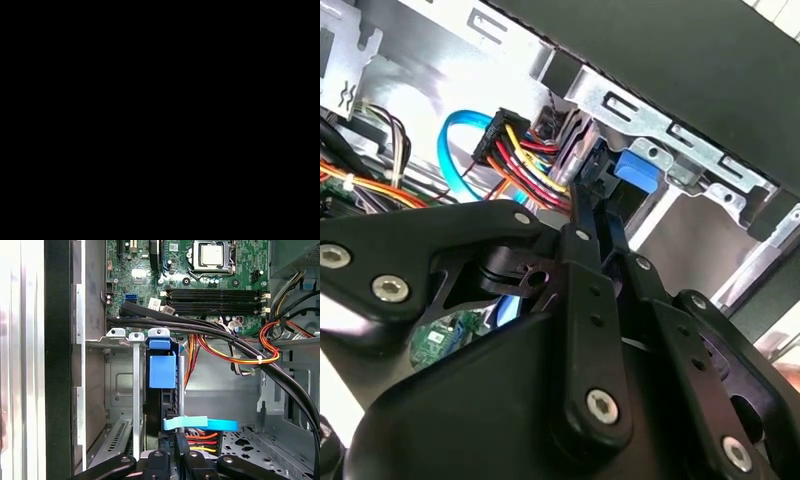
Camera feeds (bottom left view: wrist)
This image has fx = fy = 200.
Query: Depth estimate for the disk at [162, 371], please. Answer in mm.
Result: The camera sees the disk at [162, 371] at a depth of 157 mm.
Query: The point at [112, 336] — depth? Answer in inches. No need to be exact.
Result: The point at [112, 336] is at a depth of 6 in.
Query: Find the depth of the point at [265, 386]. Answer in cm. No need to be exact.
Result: The point at [265, 386] has a depth from the camera of 26 cm.
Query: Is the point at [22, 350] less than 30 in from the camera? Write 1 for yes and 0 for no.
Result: 1
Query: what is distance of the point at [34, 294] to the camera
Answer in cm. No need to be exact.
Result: The point at [34, 294] sits 31 cm from the camera.
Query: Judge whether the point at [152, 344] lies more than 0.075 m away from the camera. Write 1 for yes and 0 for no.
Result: 1
